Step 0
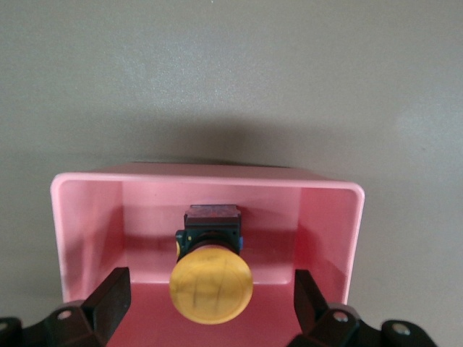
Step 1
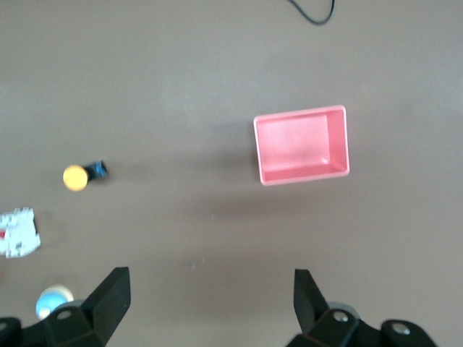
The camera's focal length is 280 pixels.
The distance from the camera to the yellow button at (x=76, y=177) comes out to 45.4 cm.
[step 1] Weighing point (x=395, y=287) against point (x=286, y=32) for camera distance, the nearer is point (x=286, y=32).
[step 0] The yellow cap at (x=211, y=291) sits 12.4 cm from the camera.
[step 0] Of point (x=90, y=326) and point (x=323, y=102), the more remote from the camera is point (x=323, y=102).
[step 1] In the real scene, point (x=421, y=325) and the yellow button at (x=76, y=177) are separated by 71.9 cm, point to point.
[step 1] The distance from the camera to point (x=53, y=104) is 50.7 cm.
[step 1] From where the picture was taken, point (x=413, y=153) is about 51.2 cm away.
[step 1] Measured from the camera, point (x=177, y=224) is 54.2 cm away.
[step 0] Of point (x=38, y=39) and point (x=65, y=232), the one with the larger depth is point (x=38, y=39).
